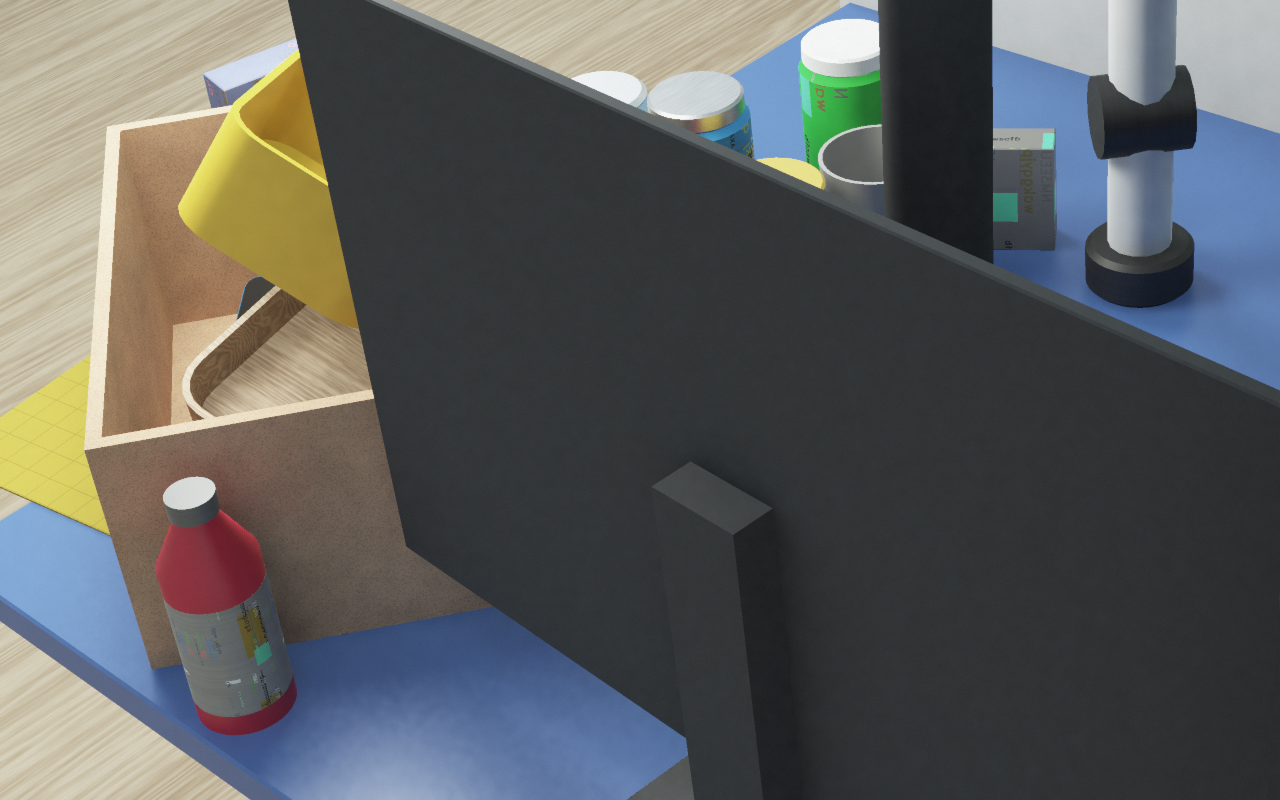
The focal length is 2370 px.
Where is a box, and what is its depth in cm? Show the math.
Position in the image: (1024, 189)
Opposite edges: (1025, 128), (1025, 249)
Apparent size = 249 - 128 = 121 px
True size ≈ 9.1 cm
Depth = focal length × true size / apparent size = 2370 × 9.1 / 121 = 178.2 cm
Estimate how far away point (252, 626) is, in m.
1.374
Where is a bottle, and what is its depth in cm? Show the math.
Position in the image: (222, 614)
Opposite edges: (169, 619), (271, 591)
Apparent size = √((271 - 169)² + (619 - 591)²) = 106 px
True size ≈ 6.0 cm
Depth = focal length × true size / apparent size = 2370 × 6.0 / 106 = 134.2 cm
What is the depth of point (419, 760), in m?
1.377
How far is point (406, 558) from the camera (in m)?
1.448
